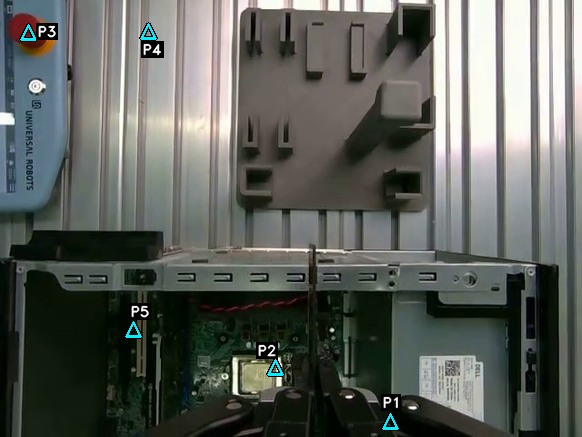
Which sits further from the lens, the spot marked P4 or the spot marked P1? The spot marked P4 is further away.
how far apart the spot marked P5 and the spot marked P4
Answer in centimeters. Somewhere around 31.8 centimetres.
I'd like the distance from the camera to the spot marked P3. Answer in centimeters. It's 33.6 centimetres away.
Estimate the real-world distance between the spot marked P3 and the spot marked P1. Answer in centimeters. Straight line: 43.1 centimetres.
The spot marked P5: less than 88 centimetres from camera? yes
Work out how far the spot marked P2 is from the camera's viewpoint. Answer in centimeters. I'd estimate 36.6 centimetres.
